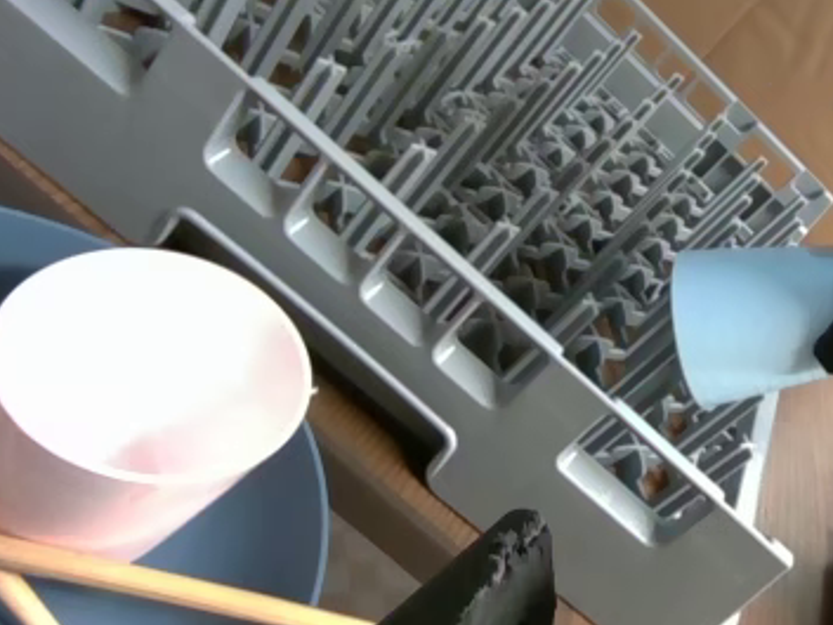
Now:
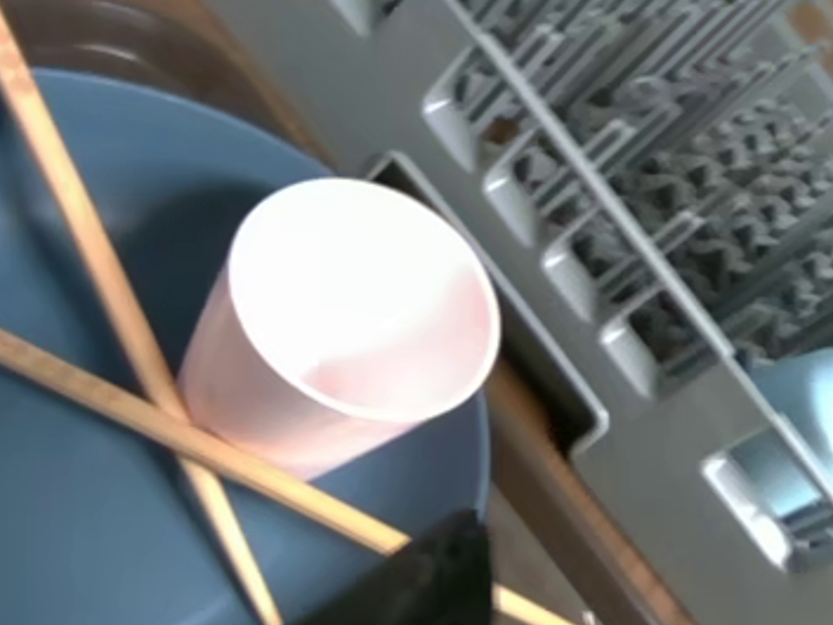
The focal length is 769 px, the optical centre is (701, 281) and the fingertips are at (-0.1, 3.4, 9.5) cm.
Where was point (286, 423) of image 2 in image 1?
[91, 508]
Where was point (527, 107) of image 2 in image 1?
[315, 144]
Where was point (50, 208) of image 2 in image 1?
out of view
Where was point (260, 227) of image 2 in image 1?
[17, 316]
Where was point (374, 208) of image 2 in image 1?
[152, 274]
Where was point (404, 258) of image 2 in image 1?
[197, 319]
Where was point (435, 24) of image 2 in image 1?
[202, 72]
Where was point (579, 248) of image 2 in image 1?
[406, 273]
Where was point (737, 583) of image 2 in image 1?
[610, 565]
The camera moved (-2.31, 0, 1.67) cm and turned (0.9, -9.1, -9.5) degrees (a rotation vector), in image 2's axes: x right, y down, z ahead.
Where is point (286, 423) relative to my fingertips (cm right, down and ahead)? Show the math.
In image 1: (91, 508)
Lens distortion: too large to triangulate
Estimated depth ≈ 19.7 cm
Right of the camera ≈ -10.8 cm
Down from the camera ≈ 3.7 cm
Offset = (right, down, depth) - fingertips = (-10.8, 3.7, 19.7) - (-0.1, 3.4, 9.5) = (-10.7, 0.3, 10.2) cm
Between the fingers? no
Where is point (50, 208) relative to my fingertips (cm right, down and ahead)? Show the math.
In image 1: out of view, so can't triangulate
Estimated depth ≈ 23.4 cm
Right of the camera ≈ -20.1 cm
Down from the camera ≈ -2.2 cm
Offset = (right, down, depth) - fingertips = (-20.1, -2.2, 23.4) - (-0.1, 3.4, 9.5) = (-20.0, -5.6, 13.9) cm
Between the fingers? no
